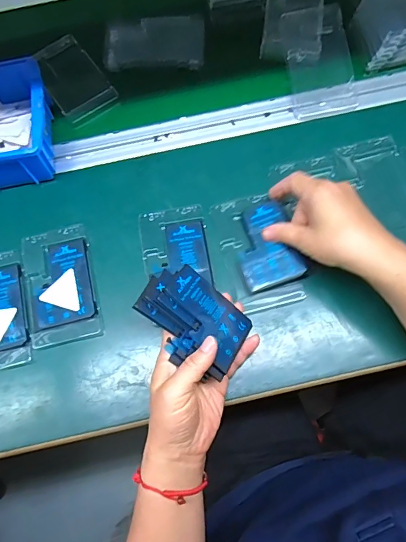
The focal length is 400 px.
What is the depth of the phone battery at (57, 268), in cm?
43.2
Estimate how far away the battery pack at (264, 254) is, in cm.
43.1
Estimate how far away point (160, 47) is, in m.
0.52
